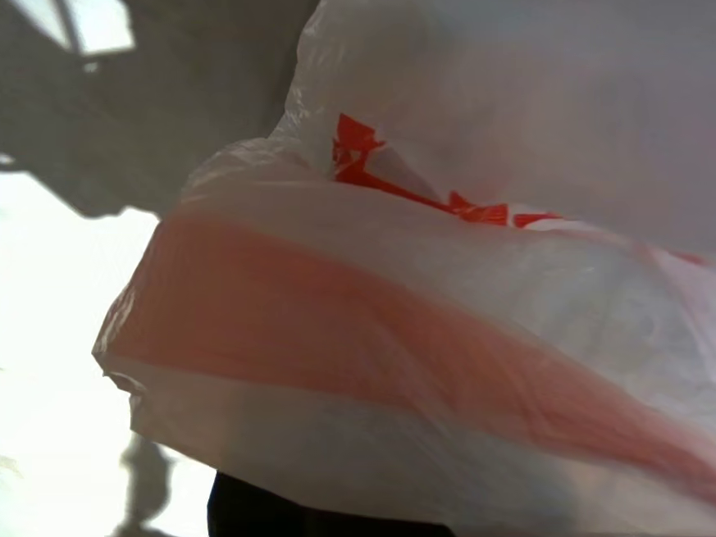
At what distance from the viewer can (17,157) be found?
321 mm

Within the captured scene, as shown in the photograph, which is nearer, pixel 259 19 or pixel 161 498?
pixel 259 19

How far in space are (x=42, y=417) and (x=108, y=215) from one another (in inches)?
6.58

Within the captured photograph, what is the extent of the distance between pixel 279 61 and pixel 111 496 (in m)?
0.355

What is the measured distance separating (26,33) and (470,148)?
0.284 m

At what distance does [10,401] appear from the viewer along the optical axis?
36.8cm

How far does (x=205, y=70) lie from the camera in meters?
0.327

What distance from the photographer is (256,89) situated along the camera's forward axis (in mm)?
336

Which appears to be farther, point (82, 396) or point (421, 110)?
point (82, 396)

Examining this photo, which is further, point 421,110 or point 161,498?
point 161,498

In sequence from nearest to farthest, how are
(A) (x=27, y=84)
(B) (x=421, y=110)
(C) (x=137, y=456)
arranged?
(B) (x=421, y=110)
(A) (x=27, y=84)
(C) (x=137, y=456)

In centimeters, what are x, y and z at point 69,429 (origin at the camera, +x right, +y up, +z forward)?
(-21.9, -12.2, 38.4)

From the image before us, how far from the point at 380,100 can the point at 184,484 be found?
0.362m

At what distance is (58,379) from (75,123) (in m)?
0.185

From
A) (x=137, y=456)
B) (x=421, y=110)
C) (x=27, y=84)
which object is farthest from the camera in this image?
(x=137, y=456)

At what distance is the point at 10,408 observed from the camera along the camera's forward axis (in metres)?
0.370

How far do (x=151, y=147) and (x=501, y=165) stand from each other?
0.777ft

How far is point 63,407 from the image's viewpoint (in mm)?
377

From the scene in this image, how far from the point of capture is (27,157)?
1.055ft

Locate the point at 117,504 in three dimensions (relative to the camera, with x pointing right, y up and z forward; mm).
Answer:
(-195, -192, 414)

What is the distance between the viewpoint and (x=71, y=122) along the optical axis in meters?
0.321

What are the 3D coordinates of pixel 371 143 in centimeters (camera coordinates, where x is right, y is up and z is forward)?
(0.4, 4.4, 18.8)

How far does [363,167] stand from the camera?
0.615 feet
